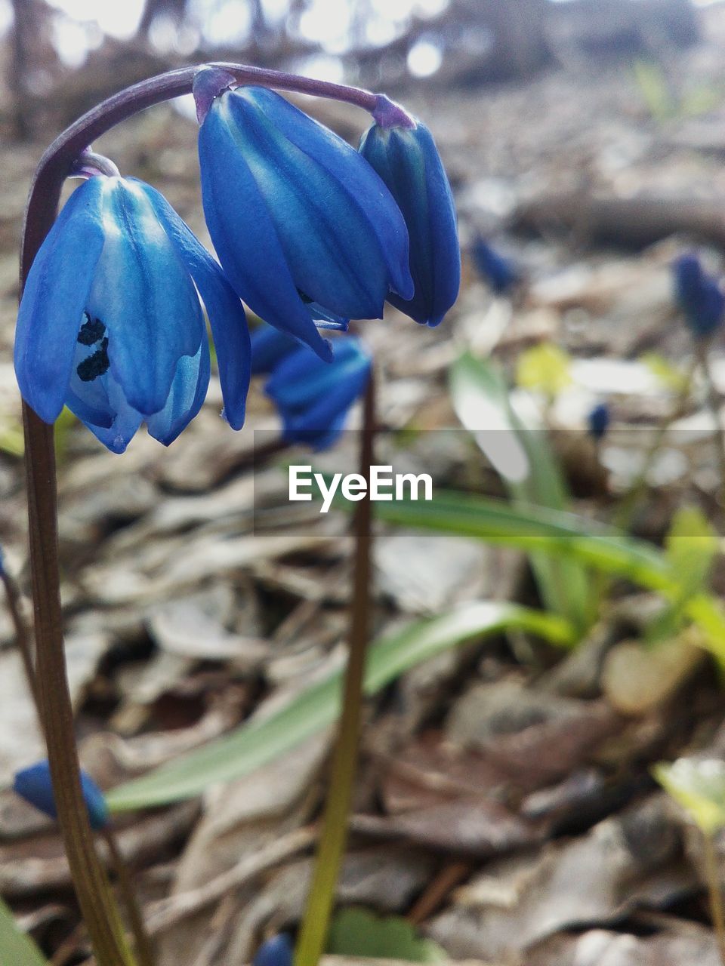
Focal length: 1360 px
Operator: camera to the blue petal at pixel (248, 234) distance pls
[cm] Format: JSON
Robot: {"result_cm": 7.8}
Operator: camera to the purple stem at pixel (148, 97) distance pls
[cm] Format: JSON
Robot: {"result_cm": 8.1}
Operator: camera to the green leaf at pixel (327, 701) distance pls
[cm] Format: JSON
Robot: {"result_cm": 14.5}
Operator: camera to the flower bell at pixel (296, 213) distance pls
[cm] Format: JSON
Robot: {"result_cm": 8.0}
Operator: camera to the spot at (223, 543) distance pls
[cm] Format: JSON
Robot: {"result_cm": 21.1}
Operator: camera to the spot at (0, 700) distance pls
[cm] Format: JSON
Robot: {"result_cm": 17.5}
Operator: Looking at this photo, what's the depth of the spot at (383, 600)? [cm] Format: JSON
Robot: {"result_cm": 19.7}
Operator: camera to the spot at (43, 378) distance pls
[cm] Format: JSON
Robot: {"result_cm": 7.5}
